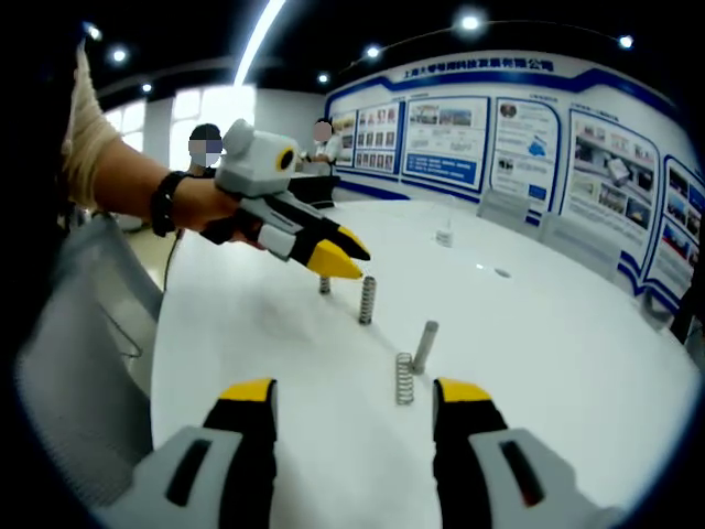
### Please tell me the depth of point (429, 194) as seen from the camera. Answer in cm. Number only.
255.8

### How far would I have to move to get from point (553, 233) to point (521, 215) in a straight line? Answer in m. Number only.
0.986

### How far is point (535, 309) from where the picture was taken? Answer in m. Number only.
0.308

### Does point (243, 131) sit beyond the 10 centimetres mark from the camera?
Yes.

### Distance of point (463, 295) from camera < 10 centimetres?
No.

